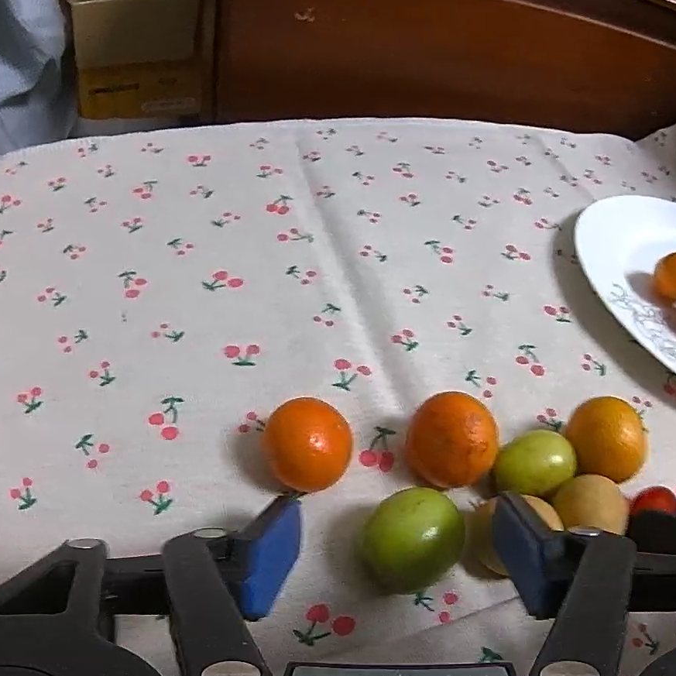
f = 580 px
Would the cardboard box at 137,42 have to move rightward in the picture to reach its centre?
yes
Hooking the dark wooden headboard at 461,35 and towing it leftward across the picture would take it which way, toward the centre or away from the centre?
toward the centre
